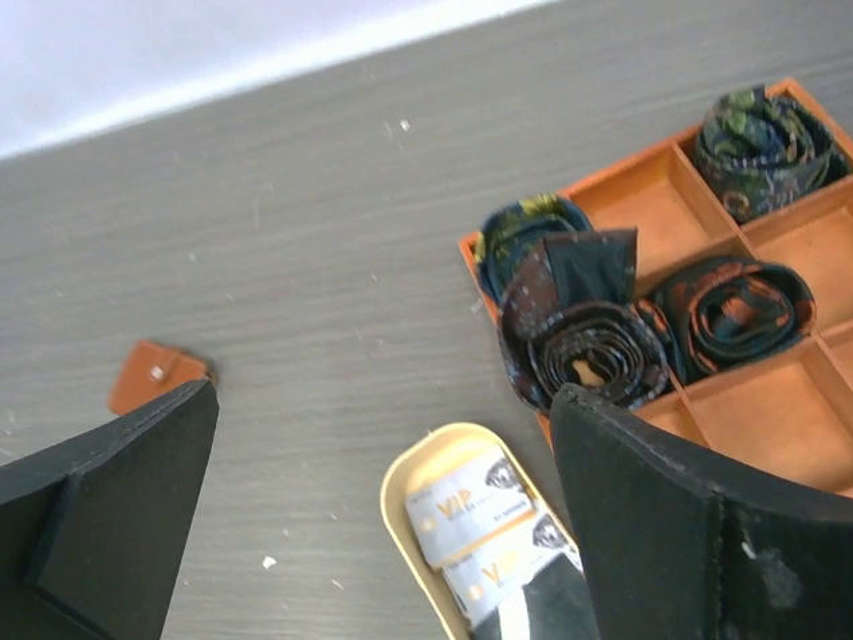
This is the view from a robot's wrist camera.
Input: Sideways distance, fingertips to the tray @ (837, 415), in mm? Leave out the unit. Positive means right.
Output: 284
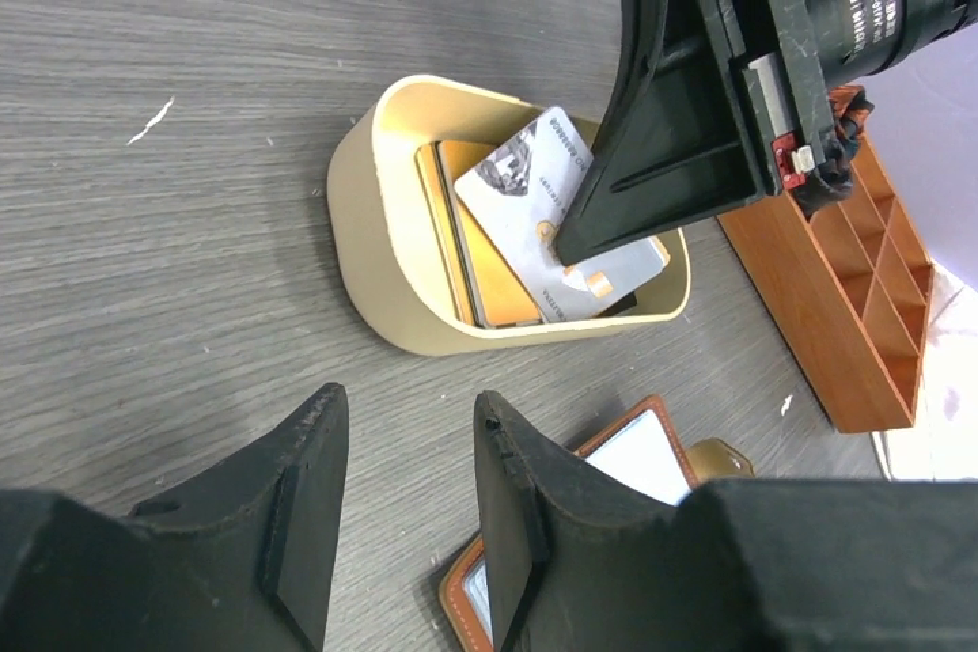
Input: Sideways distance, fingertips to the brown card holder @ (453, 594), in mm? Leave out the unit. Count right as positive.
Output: 15
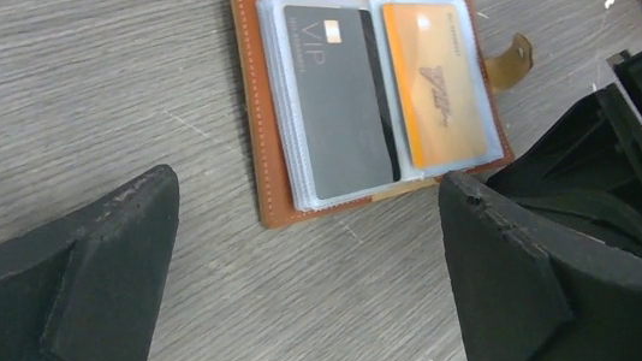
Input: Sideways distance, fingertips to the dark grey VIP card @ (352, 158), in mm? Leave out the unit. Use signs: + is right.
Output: 19
